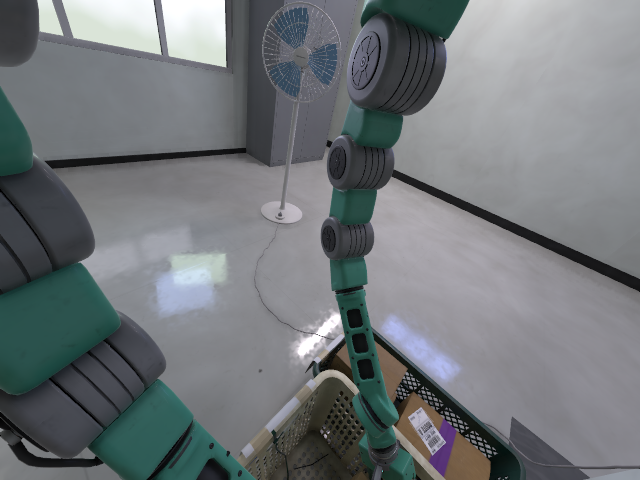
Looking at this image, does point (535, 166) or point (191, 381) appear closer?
point (191, 381)

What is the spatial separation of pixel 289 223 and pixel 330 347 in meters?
1.072

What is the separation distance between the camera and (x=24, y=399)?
0.581 ft

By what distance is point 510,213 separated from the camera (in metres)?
2.482

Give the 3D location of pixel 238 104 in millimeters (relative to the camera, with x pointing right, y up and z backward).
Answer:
(-838, 1394, -2381)

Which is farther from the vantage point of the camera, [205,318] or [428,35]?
[205,318]

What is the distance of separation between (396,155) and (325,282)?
7.926 feet

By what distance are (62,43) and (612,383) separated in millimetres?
3670

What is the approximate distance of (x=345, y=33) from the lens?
232.7 cm

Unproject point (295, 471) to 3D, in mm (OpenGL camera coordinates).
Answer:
(-73, -688, -688)

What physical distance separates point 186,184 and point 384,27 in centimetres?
195.5

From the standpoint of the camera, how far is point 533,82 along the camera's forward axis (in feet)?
6.789

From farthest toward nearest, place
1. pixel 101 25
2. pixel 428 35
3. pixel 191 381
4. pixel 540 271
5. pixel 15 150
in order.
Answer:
pixel 540 271, pixel 101 25, pixel 191 381, pixel 428 35, pixel 15 150

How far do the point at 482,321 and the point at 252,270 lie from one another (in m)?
1.363

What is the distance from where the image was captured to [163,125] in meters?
2.007

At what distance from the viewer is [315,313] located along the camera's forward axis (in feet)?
3.779

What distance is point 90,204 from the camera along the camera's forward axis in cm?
143.9

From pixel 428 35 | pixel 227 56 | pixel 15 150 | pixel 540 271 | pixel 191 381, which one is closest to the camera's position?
pixel 15 150

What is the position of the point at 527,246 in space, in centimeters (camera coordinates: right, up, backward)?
(207.8, -6.5, -231.8)

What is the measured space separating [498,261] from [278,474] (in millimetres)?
2130

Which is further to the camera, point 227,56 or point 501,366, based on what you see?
point 227,56

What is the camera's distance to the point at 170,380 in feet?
2.642

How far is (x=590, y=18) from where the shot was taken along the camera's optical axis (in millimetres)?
1773
